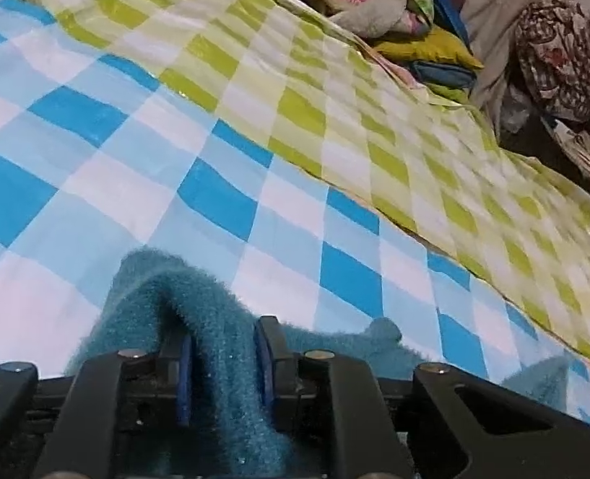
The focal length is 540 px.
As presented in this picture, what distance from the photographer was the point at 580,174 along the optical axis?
4.669 feet

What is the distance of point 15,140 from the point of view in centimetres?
27.1

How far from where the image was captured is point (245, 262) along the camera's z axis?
1.058 ft

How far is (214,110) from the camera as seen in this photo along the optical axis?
1.460 feet

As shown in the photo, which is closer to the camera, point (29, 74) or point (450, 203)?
point (29, 74)

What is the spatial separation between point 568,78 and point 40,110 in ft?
5.93

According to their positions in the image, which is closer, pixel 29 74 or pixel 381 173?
pixel 29 74

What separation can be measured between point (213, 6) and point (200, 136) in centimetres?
36.3

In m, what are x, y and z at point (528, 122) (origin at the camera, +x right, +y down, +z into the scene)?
(0.845, -0.396, 1.770)

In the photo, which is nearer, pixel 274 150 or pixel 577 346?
pixel 274 150

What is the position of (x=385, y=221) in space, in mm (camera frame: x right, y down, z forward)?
(82, -15, 481)

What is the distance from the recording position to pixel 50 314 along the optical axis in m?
0.21

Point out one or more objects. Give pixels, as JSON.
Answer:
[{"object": "fuzzy teal garment", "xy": [210, 337]}]

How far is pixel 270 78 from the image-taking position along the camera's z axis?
0.57m

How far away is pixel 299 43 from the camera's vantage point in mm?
794

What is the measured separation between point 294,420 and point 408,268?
35.3 centimetres

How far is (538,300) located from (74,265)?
20.84 inches

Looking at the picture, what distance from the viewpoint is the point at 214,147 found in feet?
1.31
